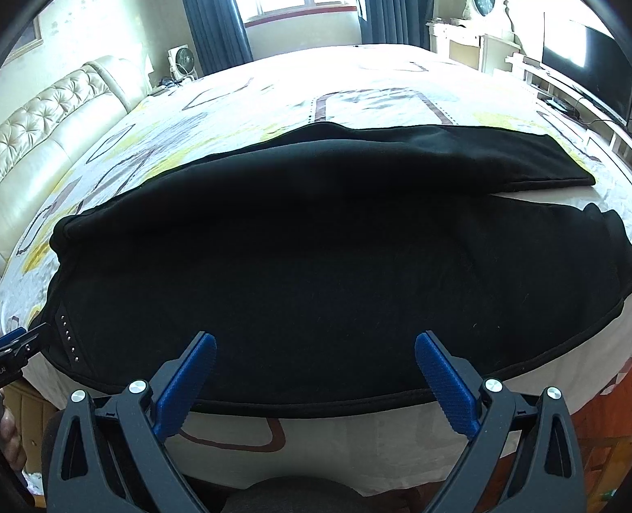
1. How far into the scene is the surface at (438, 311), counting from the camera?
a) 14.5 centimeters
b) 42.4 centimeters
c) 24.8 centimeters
a) 14.5 centimeters
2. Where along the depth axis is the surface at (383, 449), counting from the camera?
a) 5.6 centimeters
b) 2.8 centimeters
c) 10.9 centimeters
c) 10.9 centimeters
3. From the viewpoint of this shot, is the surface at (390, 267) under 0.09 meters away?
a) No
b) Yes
a) No
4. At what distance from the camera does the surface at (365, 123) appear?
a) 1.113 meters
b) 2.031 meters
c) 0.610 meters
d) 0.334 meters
d) 0.334 meters
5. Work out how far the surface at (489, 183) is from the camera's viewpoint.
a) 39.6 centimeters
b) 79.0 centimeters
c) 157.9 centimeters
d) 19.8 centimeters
d) 19.8 centimeters
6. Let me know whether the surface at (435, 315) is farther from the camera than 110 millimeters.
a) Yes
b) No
a) Yes
